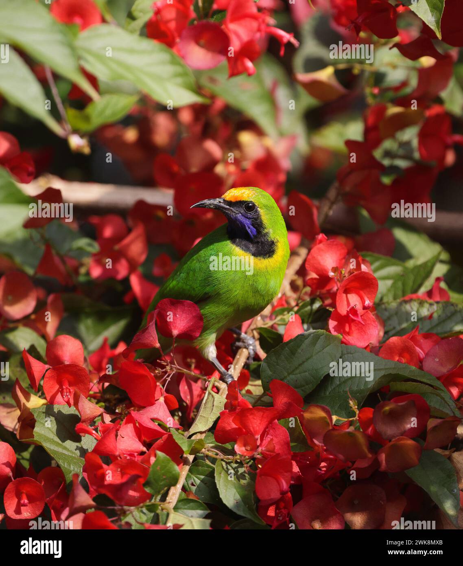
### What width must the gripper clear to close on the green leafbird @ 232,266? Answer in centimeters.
6

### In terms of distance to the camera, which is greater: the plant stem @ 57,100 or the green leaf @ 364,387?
plant stem

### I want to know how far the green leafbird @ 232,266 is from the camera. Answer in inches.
20

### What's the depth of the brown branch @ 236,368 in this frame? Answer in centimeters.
46

